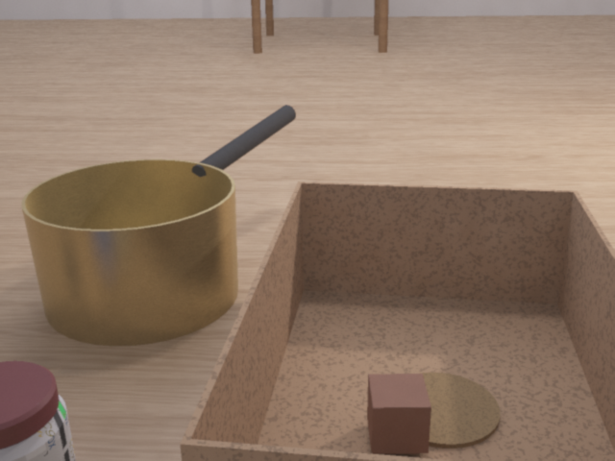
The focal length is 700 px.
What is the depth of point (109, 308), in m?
0.618
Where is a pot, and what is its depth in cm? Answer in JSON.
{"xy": [142, 262], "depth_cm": 60.3}
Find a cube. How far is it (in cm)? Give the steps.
Location: (398, 413)
Edges: (367, 413), (430, 413)
Span in pixels = 430 − 367 = 63 px
Actual span ≈ 4.3 cm
Distance = focal length × actual span / span in pixels = 700 × 4.3 / 63 = 47.8 cm
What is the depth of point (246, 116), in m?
1.410
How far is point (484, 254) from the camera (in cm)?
67.9
